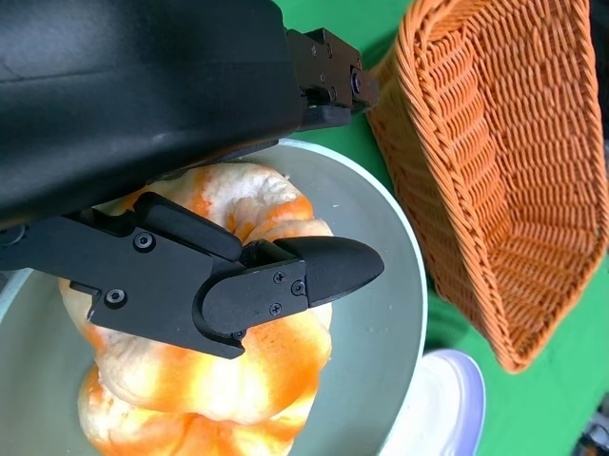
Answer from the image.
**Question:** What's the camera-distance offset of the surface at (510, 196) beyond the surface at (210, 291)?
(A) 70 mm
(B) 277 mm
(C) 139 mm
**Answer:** (B)

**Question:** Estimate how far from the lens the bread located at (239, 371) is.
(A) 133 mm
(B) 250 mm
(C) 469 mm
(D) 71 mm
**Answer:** (A)

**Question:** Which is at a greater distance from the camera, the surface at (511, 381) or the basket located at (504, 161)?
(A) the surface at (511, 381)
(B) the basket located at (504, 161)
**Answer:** (A)

